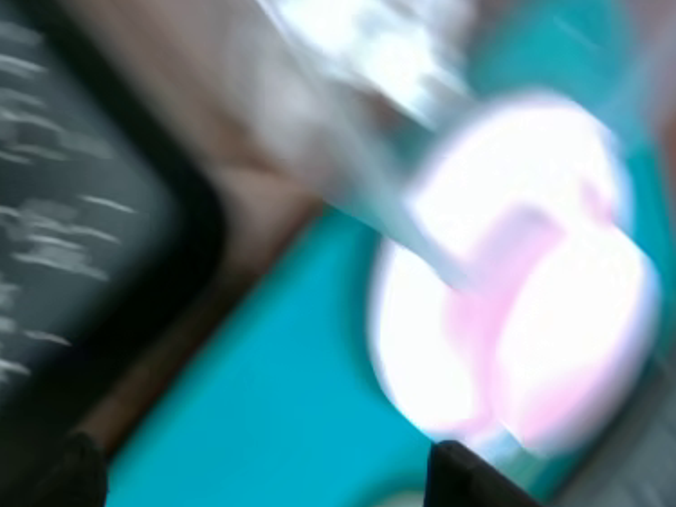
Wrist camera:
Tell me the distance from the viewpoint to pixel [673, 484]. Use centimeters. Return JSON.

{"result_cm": 46.2}

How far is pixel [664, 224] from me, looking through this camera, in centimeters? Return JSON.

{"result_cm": 44.5}

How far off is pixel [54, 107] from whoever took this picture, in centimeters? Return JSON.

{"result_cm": 17.7}

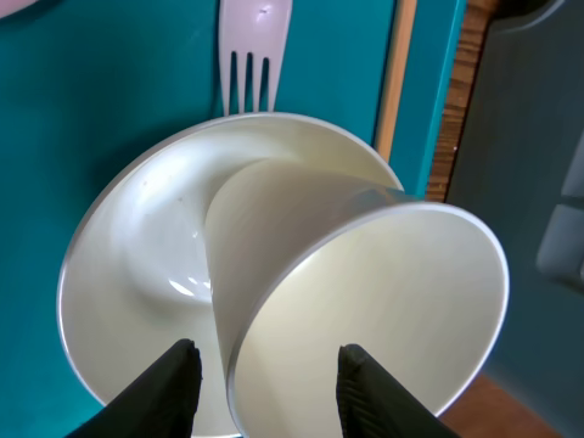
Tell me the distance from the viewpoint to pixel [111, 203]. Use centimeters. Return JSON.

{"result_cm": 12.9}

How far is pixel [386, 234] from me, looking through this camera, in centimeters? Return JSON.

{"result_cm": 13.7}

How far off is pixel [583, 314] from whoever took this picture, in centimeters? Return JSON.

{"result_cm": 15.1}

